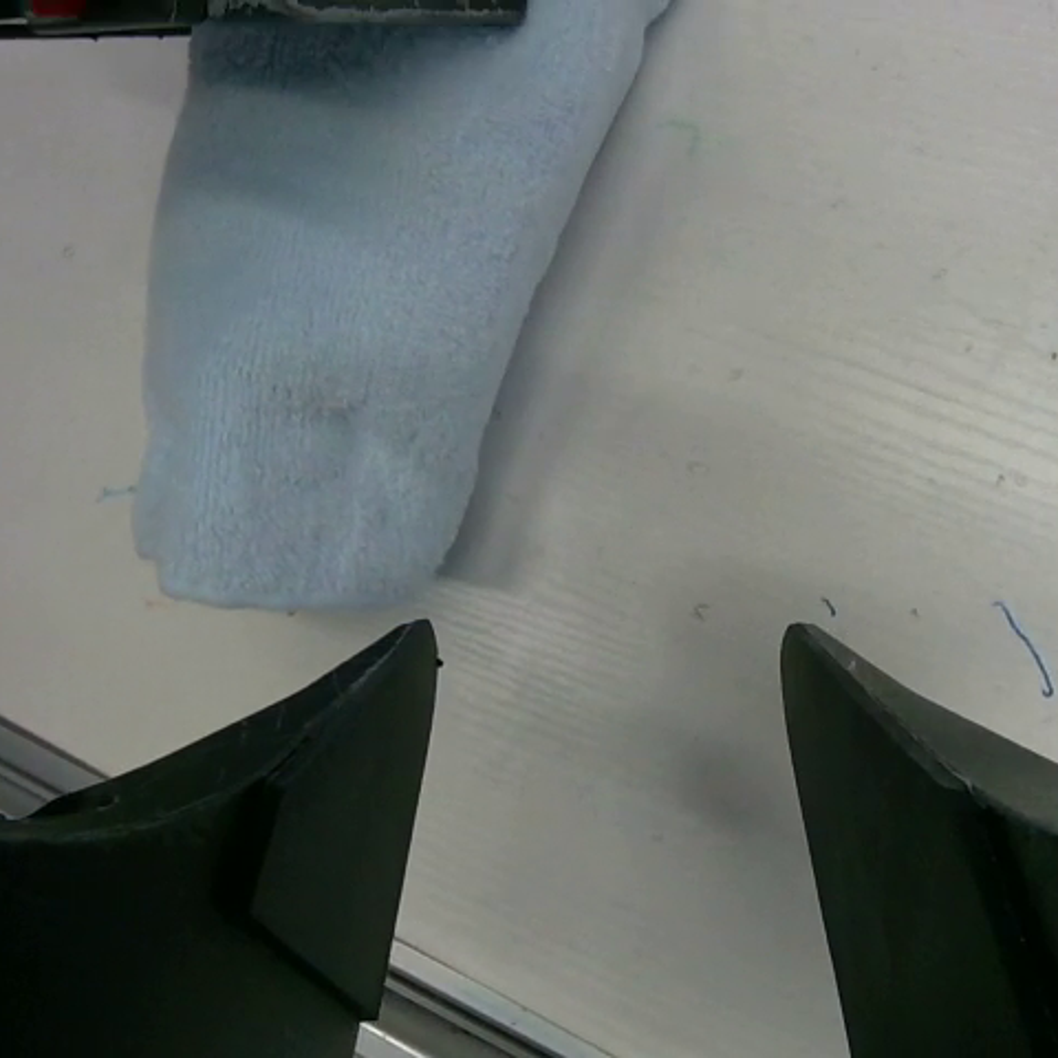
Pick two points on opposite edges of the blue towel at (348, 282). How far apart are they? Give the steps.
Real size: about 8.2 cm
Edges: (151, 243), (522, 318)
Apparent size = sqrt((522 - 151)^2 + (318 - 243)^2) = 379 px
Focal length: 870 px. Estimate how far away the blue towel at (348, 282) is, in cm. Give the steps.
Distance = focal length * real size / apparent size = 870 * 8.2 / 379 = 18.8 cm
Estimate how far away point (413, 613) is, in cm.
23.7
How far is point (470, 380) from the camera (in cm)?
19.1
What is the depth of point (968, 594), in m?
0.20
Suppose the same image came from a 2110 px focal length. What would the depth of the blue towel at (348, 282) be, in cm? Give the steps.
Distance = focal length * real size / apparent size = 2110 * 8.2 / 379 = 45.7 cm
